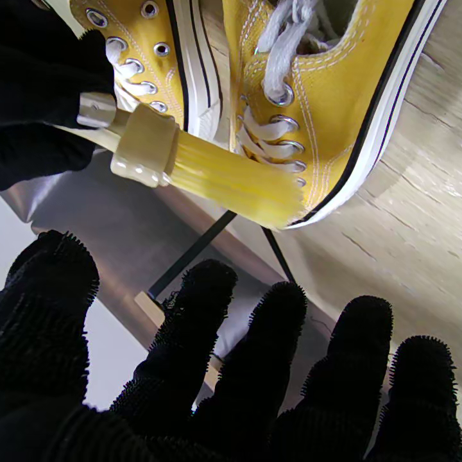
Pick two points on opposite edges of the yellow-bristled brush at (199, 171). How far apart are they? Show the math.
Physical size ~ 9.9 cm
Opposite edges: (79, 115), (297, 217)
Size in the image = sqrt((297 - 79)**2 + (217 - 115)**2) = 241 px
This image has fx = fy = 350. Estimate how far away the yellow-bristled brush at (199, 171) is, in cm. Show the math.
Depth = focal length * physical size / size in the image = 350 * 9.9 / 241 = 14.4 cm
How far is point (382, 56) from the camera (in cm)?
10.8
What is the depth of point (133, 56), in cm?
20.8
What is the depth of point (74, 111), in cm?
12.9
